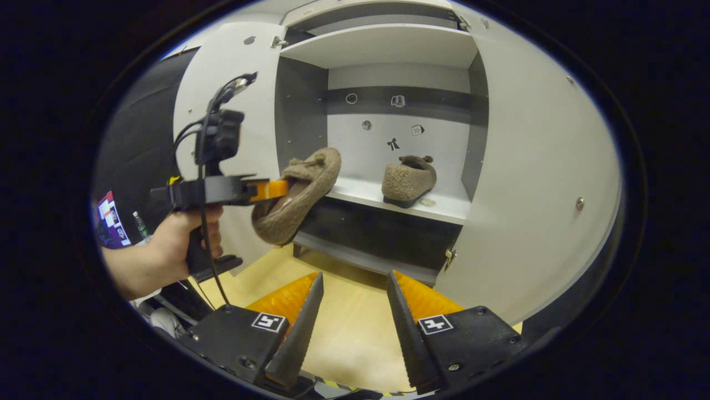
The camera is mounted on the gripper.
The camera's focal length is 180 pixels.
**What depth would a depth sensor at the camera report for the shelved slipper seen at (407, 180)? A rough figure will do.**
About 29 cm

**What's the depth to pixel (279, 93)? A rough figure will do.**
About 35 cm

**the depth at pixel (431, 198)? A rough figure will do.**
About 36 cm

